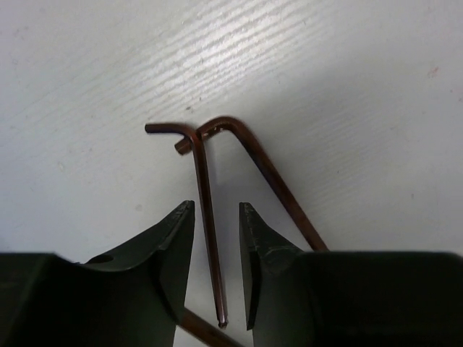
[request] Say the depth of the copper-brown L-shaped hex key at pixel 222,123.
(A) 15.8 cm (B) 24.8 cm
[reply] (A) 15.8 cm
[request] How far do I need to slide sideways to line up with the copper-brown L-shaped hex key at pixel 222,123?
[reply] right 0.3 cm
